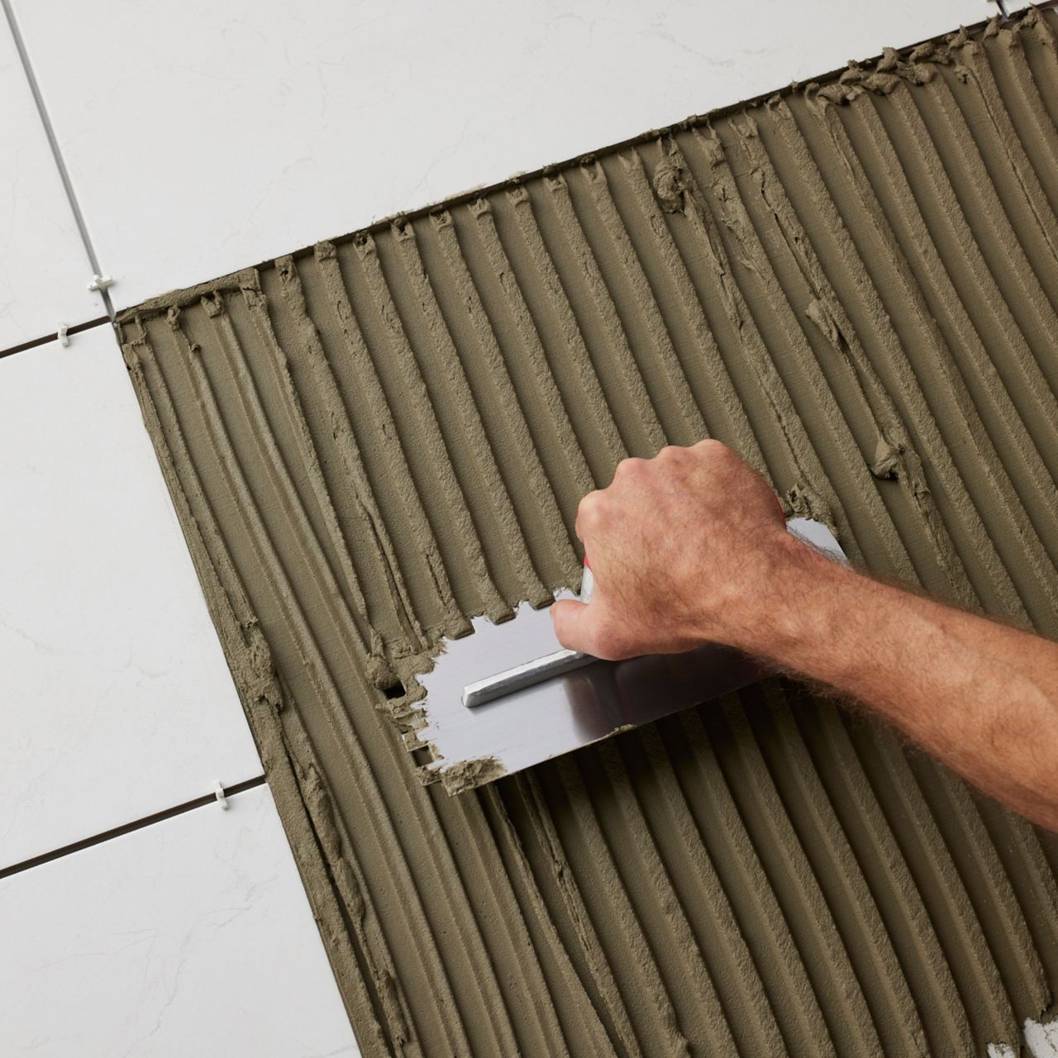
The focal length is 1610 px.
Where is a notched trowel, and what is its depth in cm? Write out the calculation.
Position in the image: (561, 690)
Endpoints: (415, 734), (843, 559)
Size in the image = √((843 − 415)² + (734 − 559)²) = 462 px
Real size ≈ 27.5 cm
Distance from the camera = focal length × real size / size in the image = 1610 × 27.5 / 462 = 95.8 cm
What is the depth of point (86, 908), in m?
0.965
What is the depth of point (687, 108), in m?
1.097
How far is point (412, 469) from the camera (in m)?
1.017
